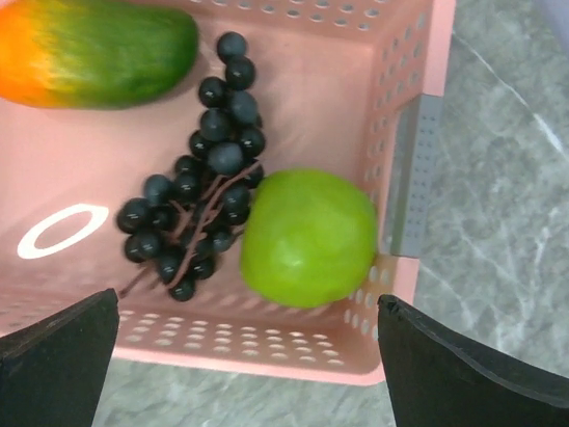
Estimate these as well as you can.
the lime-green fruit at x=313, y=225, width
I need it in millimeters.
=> The estimated width of the lime-green fruit at x=313, y=225 is 69 millimeters.
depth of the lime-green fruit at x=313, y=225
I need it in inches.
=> The camera sees the lime-green fruit at x=313, y=225 at a depth of 9.0 inches.
